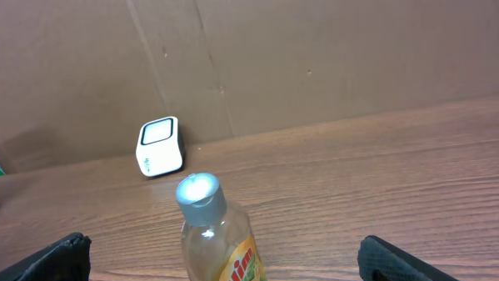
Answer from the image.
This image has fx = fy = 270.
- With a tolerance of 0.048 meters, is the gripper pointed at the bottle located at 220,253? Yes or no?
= No
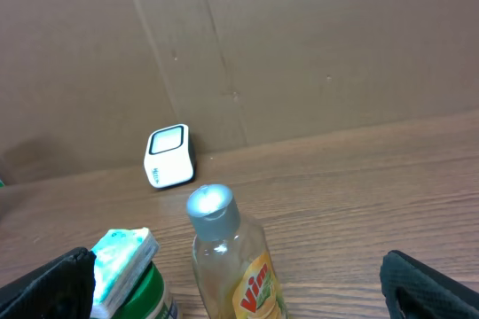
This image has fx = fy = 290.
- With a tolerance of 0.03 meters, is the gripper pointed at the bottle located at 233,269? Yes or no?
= No
